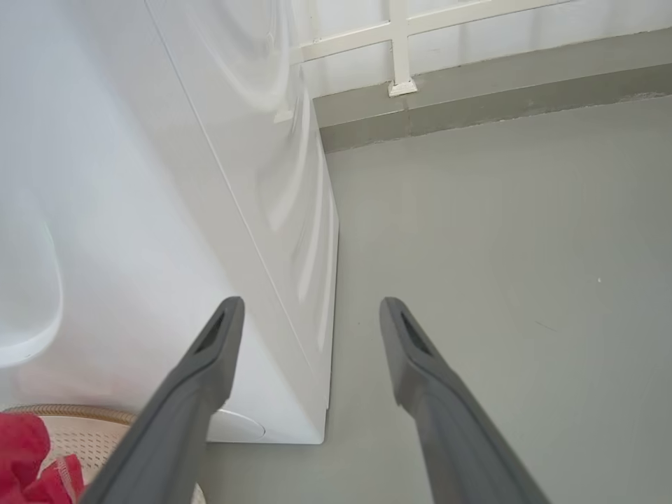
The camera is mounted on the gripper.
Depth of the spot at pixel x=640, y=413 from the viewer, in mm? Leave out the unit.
360
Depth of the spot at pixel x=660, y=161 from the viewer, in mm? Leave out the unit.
634
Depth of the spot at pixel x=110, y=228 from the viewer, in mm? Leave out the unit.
165
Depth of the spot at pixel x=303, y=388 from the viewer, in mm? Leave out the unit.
319
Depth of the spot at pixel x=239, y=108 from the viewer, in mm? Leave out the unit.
235
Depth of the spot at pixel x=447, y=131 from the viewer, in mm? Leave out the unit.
863
